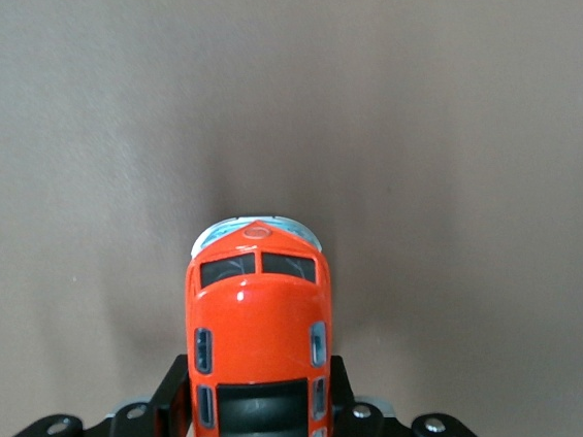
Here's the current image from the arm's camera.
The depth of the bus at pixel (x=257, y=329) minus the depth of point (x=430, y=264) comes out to -5.7 cm.
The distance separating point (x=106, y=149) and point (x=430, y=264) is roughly 14.1 cm.
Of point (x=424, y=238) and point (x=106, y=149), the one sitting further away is point (x=424, y=238).
